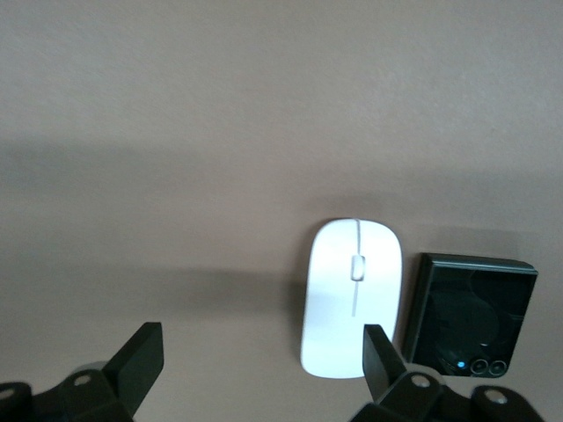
Prompt: How wide is the white mouse near (x=352, y=294), for grasping purposes? Tell me briefly.
Response: Maybe 2 in.

Prompt: Give me the range from the camera to the black phone near (x=468, y=313). Tell me briefly.
Response: Approximately 9 in.

Prompt: Distance, the white mouse near (x=352, y=294) to the black phone near (x=468, y=313)? Tell me briefly.
Response: About 3 in.

